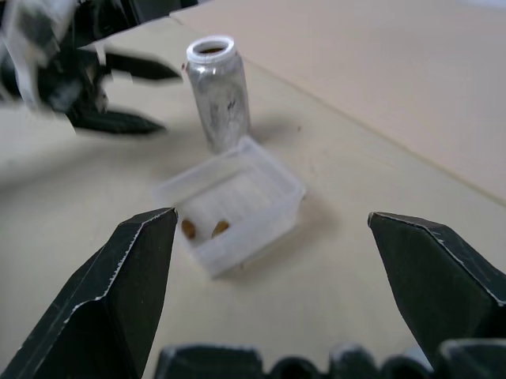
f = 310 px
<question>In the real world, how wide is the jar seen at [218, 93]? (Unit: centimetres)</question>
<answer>5.2</answer>
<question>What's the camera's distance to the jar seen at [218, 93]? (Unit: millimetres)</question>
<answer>297</answer>
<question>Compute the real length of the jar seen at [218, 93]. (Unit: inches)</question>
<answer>4.3</answer>
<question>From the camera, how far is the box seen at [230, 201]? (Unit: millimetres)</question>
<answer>288</answer>
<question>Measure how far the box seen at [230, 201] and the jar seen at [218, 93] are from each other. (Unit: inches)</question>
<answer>4.1</answer>
